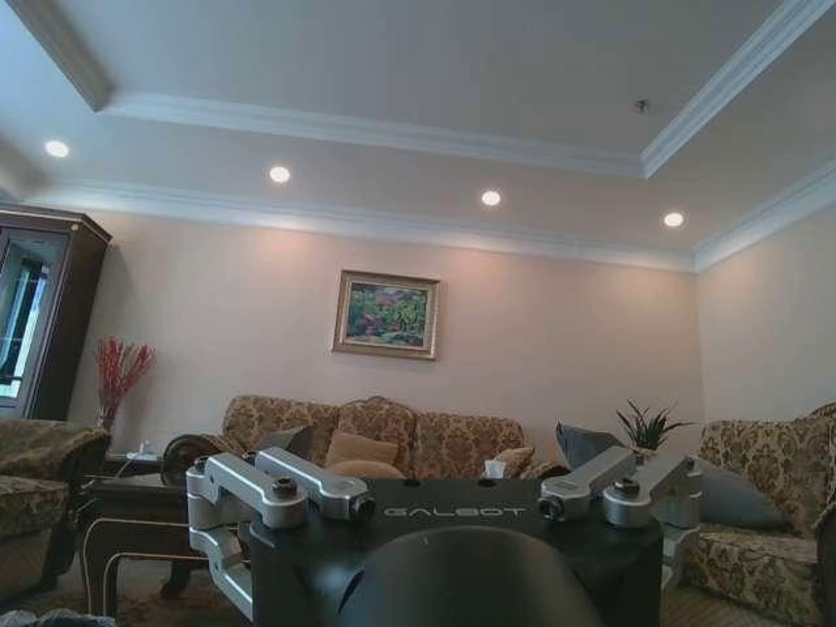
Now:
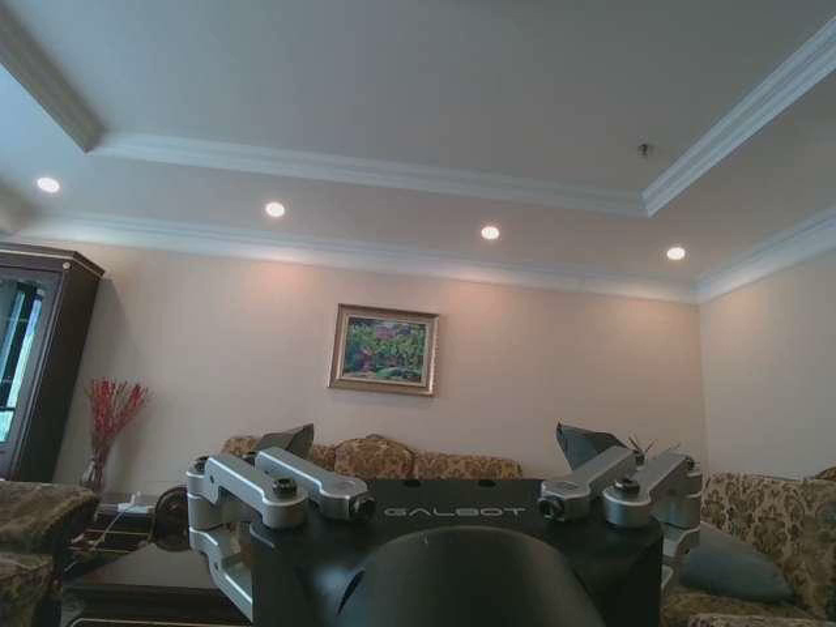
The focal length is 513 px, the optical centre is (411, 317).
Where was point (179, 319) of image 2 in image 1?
[185, 283]
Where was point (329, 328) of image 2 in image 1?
[333, 293]
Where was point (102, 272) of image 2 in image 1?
[109, 238]
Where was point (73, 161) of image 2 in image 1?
[83, 120]
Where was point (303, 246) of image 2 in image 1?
[307, 213]
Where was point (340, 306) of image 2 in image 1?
[343, 272]
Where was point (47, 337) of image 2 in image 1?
[57, 296]
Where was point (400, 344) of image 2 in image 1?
[402, 309]
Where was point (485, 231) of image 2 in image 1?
[486, 197]
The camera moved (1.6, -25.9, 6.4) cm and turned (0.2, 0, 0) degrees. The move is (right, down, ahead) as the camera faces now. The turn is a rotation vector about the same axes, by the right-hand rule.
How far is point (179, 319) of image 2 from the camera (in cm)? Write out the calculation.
Match in image 1: (185, 283)
Lens distortion: small
Corrected for the turn = (185, 283) rotated by (-0.2, 0, 0) degrees = (185, 285)
Shift in y = 285 - 319 = -34 px
Pixels from centre = 285 - 317 = -32 px
Depth = (focal length * move down - pixels from centre * move ahead) / shift = (513 * (-25.9) - (-32) * 6.4) / (-34) = (-13286.7 - (-204.8)) / (-34) = -13081.9 / (-34) = 384.8 cm
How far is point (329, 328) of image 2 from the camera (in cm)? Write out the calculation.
Match in image 1: (333, 293)
Lens distortion: small
Corrected for the turn = (333, 293) rotated by (-0.2, 0, 0) degrees = (333, 295)
Shift in y = 295 - 328 = -33 px
Pixels from centre = 295 - 317 = -22 px
Depth = (focal length * move down - pixels from centre * move ahead) / shift = (513 * (-25.9) - (-22) * 6.4) / (-33) = (-13286.7 - (-140.8)) / (-33) = -13145.9 / (-33) = 398.4 cm
